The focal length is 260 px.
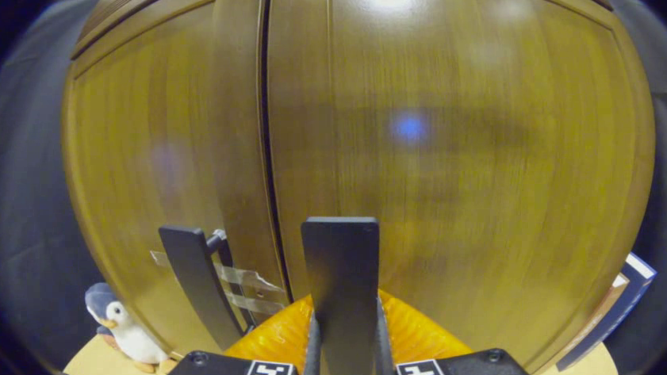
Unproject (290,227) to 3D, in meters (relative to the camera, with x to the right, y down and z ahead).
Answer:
(-0.024, 0.025, 0.137)

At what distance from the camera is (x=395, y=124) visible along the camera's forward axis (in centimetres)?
11.1

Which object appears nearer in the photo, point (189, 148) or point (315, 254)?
point (315, 254)

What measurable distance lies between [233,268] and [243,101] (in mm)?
118

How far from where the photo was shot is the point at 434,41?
94mm

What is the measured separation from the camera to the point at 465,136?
0.347ft

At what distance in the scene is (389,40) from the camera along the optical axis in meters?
0.10

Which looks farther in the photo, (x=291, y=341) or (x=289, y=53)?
(x=289, y=53)

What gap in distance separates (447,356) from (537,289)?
120 mm

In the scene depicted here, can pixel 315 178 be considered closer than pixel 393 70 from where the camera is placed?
No

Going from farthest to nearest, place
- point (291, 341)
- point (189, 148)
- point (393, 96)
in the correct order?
point (189, 148) > point (393, 96) > point (291, 341)

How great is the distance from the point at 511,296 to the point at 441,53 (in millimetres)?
177

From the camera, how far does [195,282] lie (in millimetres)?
115

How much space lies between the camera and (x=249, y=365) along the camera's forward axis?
60 mm

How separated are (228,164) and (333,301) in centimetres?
9.8

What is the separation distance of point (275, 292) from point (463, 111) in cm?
16.5

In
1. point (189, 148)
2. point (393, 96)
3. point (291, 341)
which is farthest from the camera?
point (189, 148)

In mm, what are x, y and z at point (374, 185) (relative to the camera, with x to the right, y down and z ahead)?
(20, -1, 121)

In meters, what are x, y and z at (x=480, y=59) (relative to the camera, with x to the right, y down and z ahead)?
(0.070, -0.071, 0.092)

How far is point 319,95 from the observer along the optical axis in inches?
4.44

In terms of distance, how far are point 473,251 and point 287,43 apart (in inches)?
6.36

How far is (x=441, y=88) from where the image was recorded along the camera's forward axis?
0.332 ft

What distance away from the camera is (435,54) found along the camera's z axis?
97 mm
